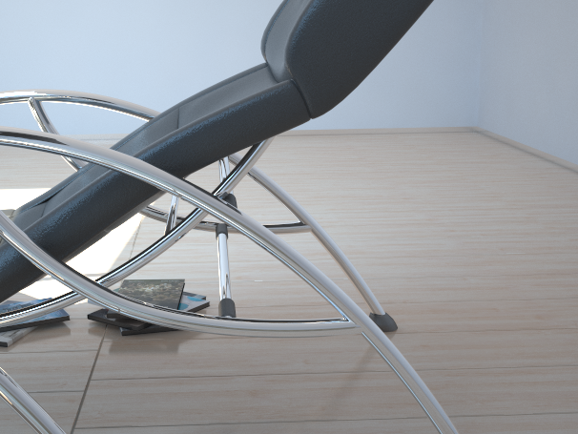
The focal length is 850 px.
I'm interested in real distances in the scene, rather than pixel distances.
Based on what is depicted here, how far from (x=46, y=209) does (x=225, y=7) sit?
4343 mm

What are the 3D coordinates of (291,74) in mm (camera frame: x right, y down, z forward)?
(3, -242, 1448)

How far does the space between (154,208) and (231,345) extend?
41 centimetres

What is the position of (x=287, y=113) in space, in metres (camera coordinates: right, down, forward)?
(0.00, -0.18, 1.45)

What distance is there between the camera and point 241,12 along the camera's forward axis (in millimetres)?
6097

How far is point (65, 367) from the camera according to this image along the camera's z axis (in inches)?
81.4

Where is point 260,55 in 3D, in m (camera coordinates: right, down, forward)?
(-0.21, -1.18, 6.18)

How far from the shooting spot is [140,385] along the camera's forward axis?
1.97m

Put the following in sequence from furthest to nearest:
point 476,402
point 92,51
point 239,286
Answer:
point 92,51 > point 239,286 > point 476,402

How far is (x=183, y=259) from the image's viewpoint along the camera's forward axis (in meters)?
3.02

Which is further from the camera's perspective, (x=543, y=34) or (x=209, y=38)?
(x=209, y=38)

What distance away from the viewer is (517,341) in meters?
2.25

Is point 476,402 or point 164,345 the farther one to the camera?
point 164,345

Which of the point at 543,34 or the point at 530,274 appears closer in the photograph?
the point at 530,274

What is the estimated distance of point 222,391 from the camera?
1.94 meters

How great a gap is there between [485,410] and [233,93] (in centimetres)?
90

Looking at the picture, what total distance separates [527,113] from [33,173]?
306cm

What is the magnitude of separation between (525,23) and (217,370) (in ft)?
13.4

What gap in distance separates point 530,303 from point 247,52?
4023 mm

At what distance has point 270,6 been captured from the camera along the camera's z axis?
241 inches

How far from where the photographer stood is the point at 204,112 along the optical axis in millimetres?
1911

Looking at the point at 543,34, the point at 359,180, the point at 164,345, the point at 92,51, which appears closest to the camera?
the point at 164,345

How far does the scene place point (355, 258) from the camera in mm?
3034
